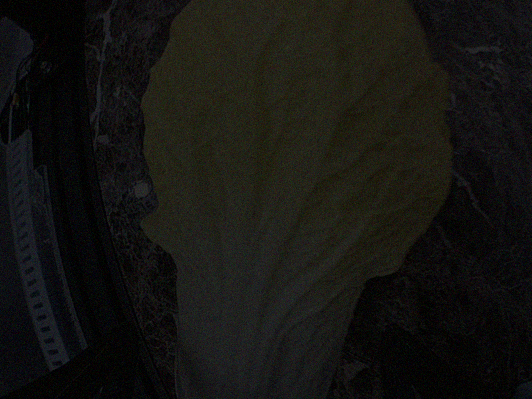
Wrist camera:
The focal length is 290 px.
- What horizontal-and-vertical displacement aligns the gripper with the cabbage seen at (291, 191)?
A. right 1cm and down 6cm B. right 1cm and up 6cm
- B
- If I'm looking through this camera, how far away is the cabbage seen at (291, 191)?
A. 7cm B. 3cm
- A
